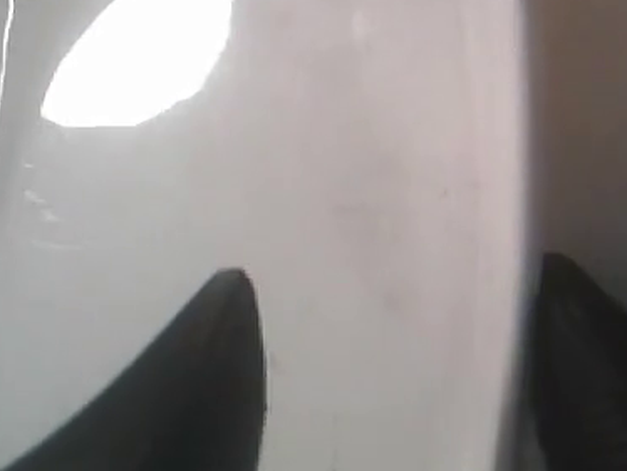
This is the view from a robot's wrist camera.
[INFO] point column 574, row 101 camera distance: 4.3 inches
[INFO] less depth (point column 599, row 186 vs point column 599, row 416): point column 599, row 416
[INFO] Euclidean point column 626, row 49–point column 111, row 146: 4.8 inches
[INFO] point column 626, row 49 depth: 4.1 inches
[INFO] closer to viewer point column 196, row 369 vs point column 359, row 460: point column 196, row 369
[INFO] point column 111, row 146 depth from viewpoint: 7.6 inches
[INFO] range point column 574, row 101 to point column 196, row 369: 2.4 inches
